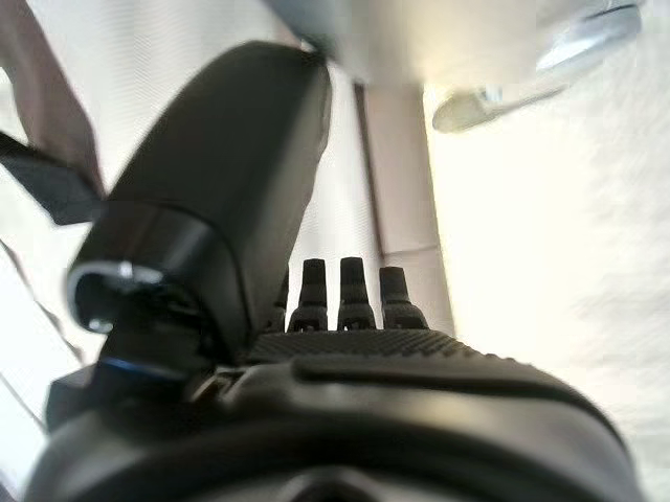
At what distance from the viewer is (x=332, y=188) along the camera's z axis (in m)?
0.385

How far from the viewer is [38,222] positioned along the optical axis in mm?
456

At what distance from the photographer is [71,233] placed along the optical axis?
0.447 metres

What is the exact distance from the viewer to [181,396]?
54 millimetres

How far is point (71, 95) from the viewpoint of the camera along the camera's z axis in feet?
1.097

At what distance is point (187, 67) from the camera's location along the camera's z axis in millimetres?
307

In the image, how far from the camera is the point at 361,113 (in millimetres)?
384

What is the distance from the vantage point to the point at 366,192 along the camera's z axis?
0.413 meters
